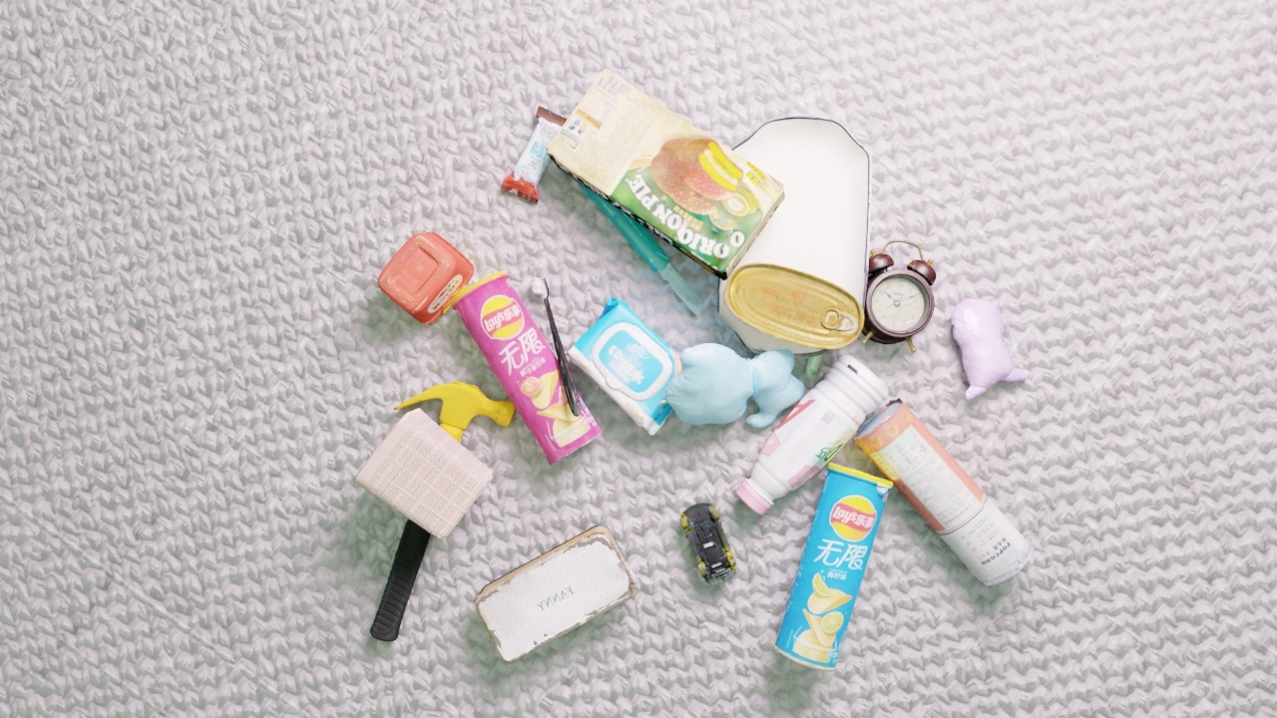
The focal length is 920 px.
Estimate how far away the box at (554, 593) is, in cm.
101.2
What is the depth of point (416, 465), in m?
0.924
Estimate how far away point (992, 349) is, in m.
0.997
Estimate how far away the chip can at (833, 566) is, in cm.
98.6
